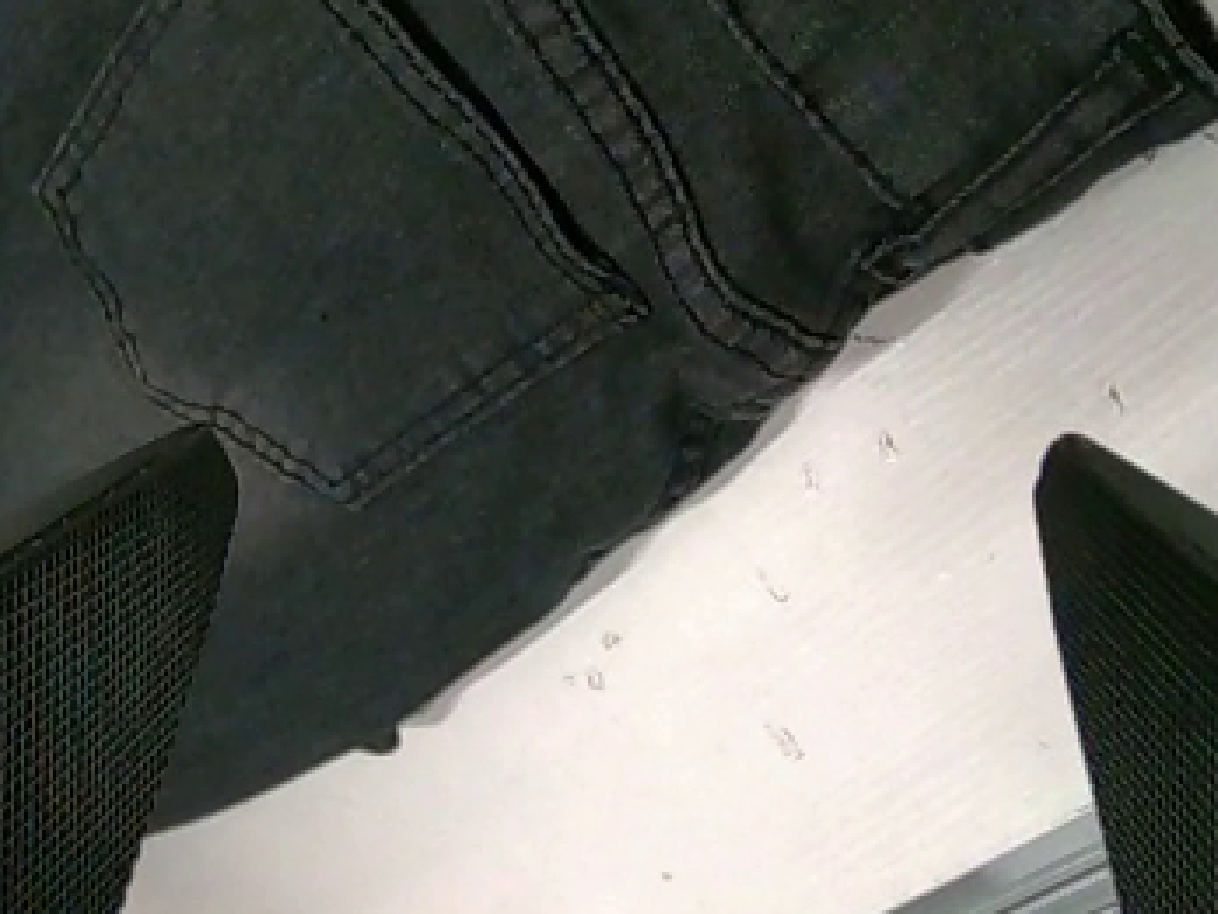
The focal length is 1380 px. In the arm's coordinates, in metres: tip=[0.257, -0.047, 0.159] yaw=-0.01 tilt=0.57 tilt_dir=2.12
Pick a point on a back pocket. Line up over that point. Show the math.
Back pocket: pixel (358, 194)
Spot straight below the gripper: (841, 178)
Offset right in the picture ≈ -0.104 m
Offset up in the picture ≈ -0.019 m
Picture right, in the arm's axes = (cos(yaw), sin(yaw)) = (cos(-0.01), sin(-0.01)) = (1.000, -0.010)
Picture up, in the arm's axes = (-sin(yaw), cos(yaw)) = (0.010, 1.000)
Move = offset right × picture right + offset up × picture up = -0.104 × (1.000, -0.010) + (-0.019) × (0.010, 1.000) = (-0.104, -0.018) m
New position = tip + move = (0.257, -0.047) + (-0.104, -0.018) = (0.153, -0.065) m
Distance to move = √((-0.104)² + (-0.018)²) = 0.106 m
Lined up before moving (within 0.02 m)? 0.106 ≥ 0.02, so no
